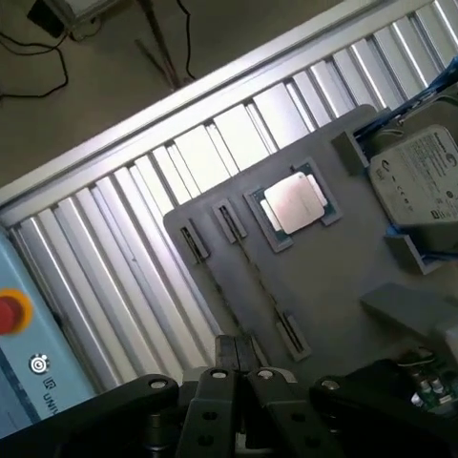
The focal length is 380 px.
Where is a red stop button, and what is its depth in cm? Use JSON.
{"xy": [1, 314], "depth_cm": 28.7}
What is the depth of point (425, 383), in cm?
25.8
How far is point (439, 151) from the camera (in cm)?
21.2
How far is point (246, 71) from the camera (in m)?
0.33
